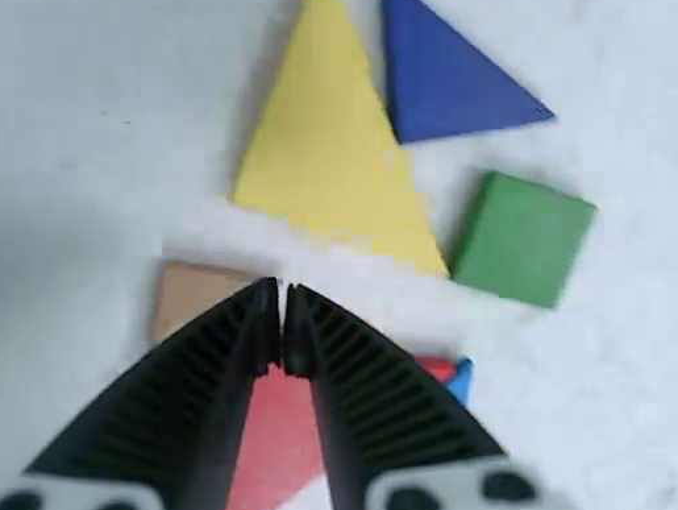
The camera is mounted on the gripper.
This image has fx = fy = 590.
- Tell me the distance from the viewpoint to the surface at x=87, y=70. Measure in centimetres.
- Roughly 16.9 centimetres.
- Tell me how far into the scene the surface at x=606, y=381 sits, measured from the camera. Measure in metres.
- I'd estimate 0.204 metres.
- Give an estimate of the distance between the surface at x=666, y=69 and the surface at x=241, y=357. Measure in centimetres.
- I get 15.6 centimetres.
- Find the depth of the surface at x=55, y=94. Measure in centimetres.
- It's roughly 17.0 centimetres from the lens.
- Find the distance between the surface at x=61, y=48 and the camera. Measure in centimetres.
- Approximately 16.9 centimetres.
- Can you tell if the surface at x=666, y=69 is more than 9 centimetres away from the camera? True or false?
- True.
